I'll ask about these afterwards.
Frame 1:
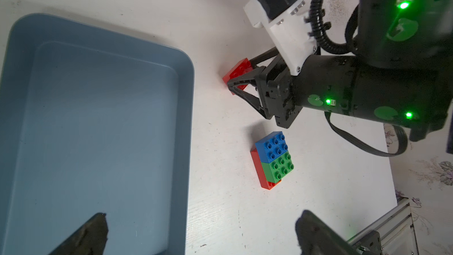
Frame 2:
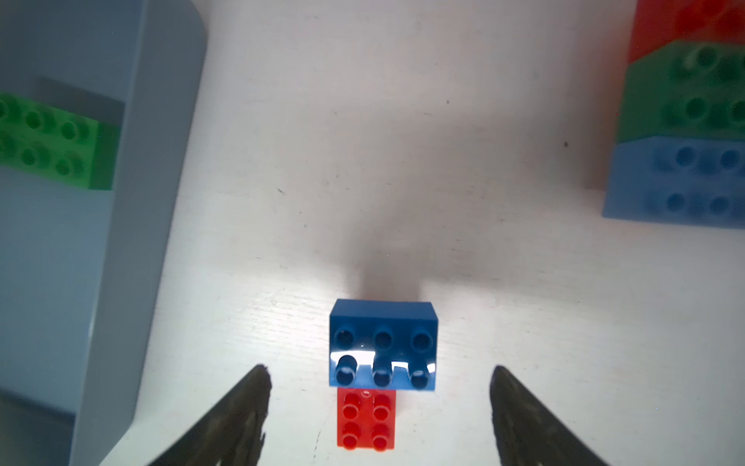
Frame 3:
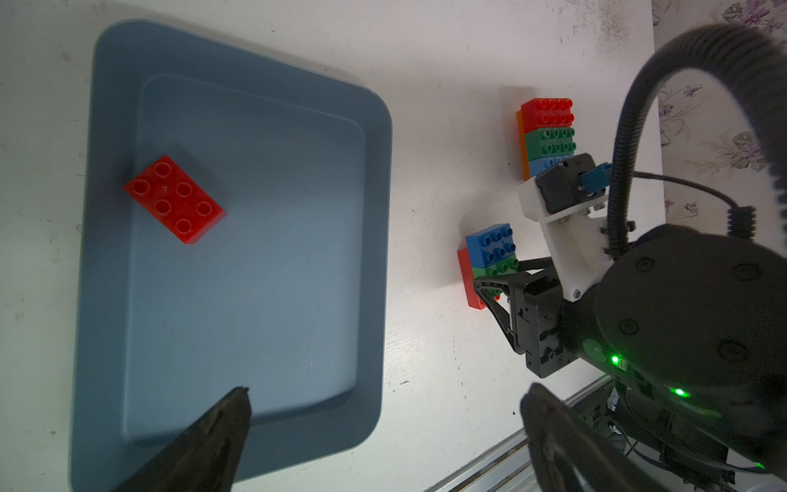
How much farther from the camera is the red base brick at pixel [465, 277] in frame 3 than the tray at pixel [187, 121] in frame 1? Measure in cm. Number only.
5.8

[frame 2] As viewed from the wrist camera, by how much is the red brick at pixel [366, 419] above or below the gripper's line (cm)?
down by 5.9

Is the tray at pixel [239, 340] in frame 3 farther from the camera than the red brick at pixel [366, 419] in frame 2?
Yes.

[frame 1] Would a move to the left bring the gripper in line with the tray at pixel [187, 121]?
Yes.

